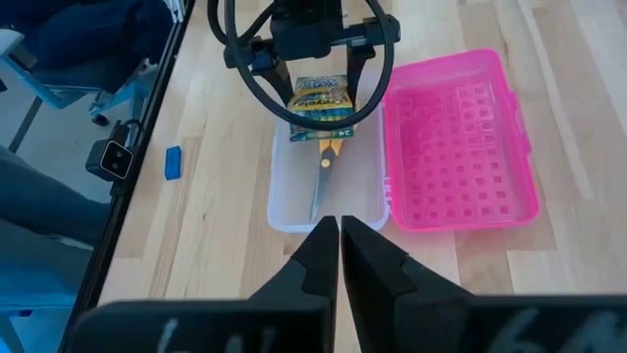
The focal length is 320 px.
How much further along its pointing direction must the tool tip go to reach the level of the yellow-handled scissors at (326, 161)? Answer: approx. 0.286 meters
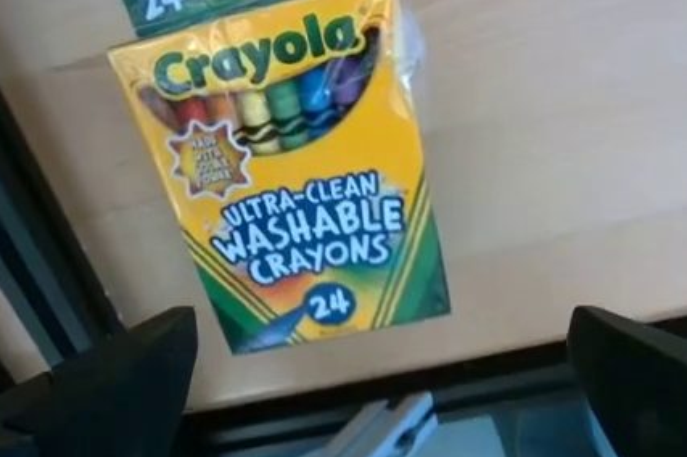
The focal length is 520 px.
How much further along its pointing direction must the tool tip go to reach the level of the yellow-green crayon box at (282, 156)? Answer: approx. 0.039 meters
